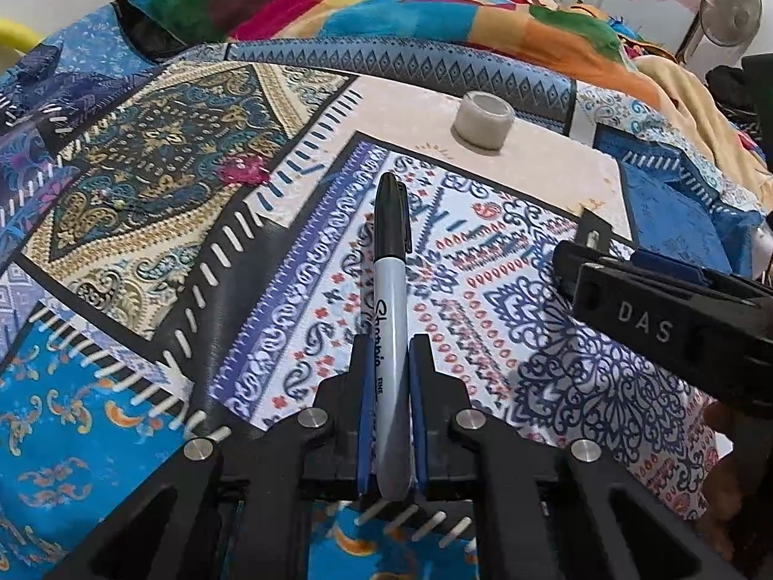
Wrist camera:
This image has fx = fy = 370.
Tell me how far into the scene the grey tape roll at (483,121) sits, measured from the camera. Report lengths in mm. Around 213 mm
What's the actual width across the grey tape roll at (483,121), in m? Around 0.035 m
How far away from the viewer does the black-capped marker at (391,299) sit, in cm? Around 12.5 cm
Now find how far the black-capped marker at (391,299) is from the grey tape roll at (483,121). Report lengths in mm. Around 141 mm
